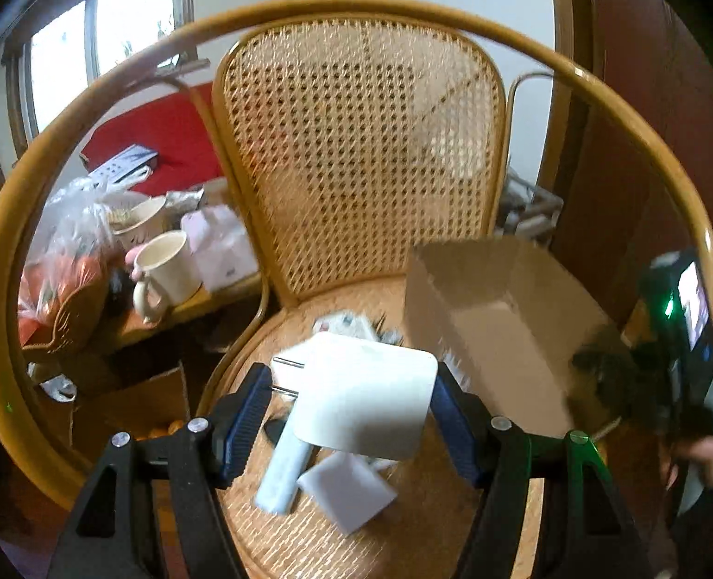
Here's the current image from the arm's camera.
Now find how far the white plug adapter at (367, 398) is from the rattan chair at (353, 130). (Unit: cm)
Around 30.9 centimetres
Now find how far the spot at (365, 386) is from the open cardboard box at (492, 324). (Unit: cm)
Around 29.0 centimetres
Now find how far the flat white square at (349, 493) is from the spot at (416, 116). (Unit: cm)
Around 40.2 centimetres
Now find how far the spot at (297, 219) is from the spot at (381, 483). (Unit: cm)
Around 29.9 centimetres
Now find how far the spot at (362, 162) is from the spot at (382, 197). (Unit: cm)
Around 5.3 centimetres
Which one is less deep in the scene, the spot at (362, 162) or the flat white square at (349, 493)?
The flat white square at (349, 493)
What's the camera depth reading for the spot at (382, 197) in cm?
Around 35.7 centimetres
